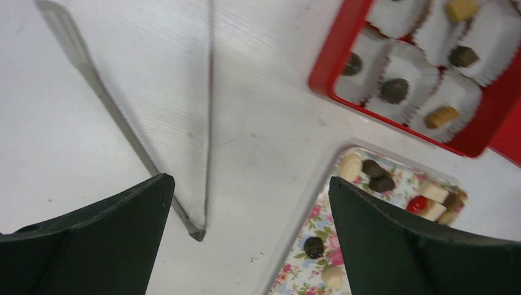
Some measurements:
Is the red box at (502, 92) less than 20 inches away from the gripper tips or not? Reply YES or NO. YES.
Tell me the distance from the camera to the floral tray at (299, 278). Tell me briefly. The floral tray is at a depth of 15.1 inches.
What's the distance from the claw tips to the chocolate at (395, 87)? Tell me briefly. Distance from the fingertips to the chocolate at (395, 87): 8.9 inches.
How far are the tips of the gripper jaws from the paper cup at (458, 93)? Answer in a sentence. The paper cup at (458, 93) lies roughly 12.3 inches from the fingertips.
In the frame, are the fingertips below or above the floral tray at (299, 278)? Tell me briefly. The fingertips appear above the floral tray at (299, 278) in the frame.
